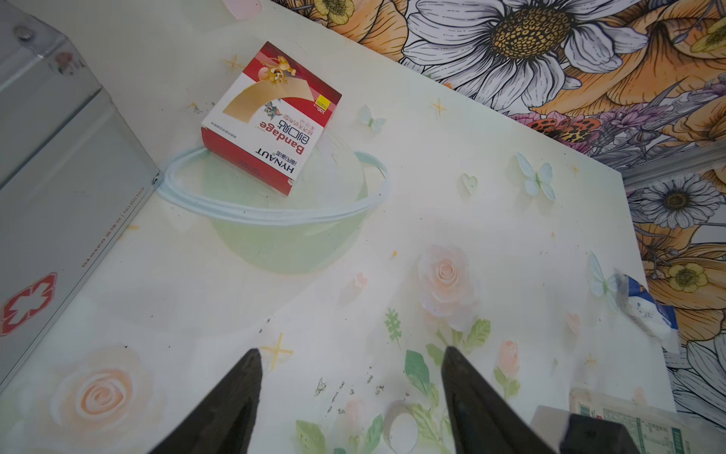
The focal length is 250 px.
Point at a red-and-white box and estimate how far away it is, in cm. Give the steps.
Pixel: (263, 126)
Opposite edges: (240, 167), (300, 65)
Size in the image = sqrt((300 - 240)^2 + (167 - 65)^2) = 118 px
Real size ≈ 13.6 cm
Distance from the camera = focal length * real size / size in the image = 250 * 13.6 / 118 = 28.8 cm
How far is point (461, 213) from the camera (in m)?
0.412
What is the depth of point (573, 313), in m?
0.456
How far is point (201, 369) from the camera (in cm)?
23.8
